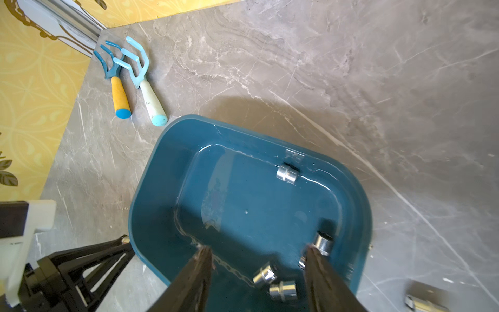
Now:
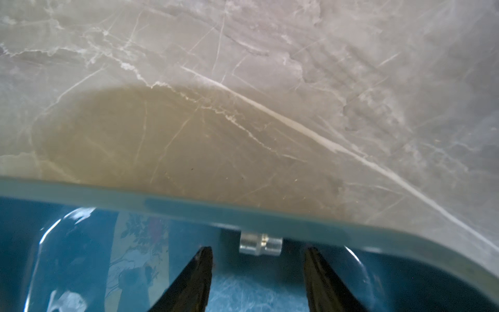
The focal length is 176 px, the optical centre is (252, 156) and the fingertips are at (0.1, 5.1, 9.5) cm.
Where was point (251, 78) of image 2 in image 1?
[301, 100]
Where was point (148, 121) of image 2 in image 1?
[248, 114]
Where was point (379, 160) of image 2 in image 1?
[362, 154]
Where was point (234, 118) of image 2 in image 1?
[288, 119]
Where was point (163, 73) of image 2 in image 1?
[259, 92]
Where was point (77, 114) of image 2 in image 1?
[218, 105]
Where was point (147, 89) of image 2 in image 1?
[251, 99]
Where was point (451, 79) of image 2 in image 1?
[422, 117]
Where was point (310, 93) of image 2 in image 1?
[331, 112]
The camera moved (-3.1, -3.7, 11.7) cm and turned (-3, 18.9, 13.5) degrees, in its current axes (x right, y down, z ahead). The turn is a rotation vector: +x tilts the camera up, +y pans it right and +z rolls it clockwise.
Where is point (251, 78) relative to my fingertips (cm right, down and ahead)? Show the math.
In image 1: (301, 100)
Lens distortion: small, but non-square pixels can throw off triangulation
Depth ≈ 12.2 cm
Right of the camera ≈ -0.1 cm
Down from the camera ≈ -5.1 cm
Offset = (right, down, depth) − fingertips = (-0.1, -5.1, 12.2) − (0.1, 5.1, 9.5) = (-0.2, -10.2, 2.7) cm
Between the fingers? no
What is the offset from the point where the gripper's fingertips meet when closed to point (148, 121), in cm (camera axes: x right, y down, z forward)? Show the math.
In image 1: (248, 114)
Lens distortion: small
Without the rotation = (248, 114) rotated by (3, -18.9, -13.5) degrees = (175, 110)
Shift in x = 175 − 148 = 27 px
Pixels from centre = 175 − 252 = -77 px
Depth = (focal length × move right − pixels from centre × move ahead) / shift = (176 × (-3.1) − (-77) × 11.7) / 27 = (-545.6 − (-900.9)) / 27 = 355.3 / 27 = 13.2 cm
Right of the camera ≈ -7.9 cm
Down from the camera ≈ -2.4 cm
Offset = (right, down, depth) − fingertips = (-7.9, -2.4, 13.2) − (0.1, 5.1, 9.5) = (-8.0, -7.5, 3.7) cm
Between the fingers? no
